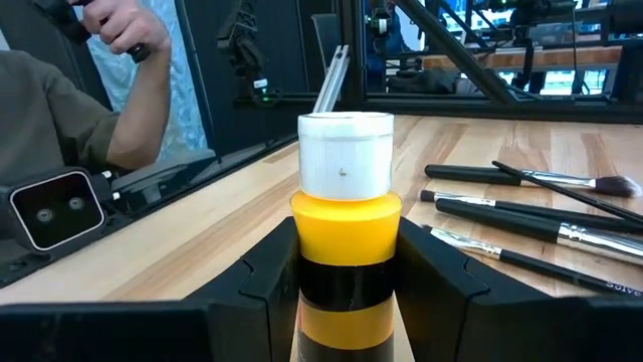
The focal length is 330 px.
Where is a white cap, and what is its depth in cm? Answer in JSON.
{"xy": [345, 137], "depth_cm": 8.1}
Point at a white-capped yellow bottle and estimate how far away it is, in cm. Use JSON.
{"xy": [347, 206], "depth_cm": 8.6}
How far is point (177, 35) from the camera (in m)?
2.54
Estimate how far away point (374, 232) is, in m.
0.08
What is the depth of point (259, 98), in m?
0.66
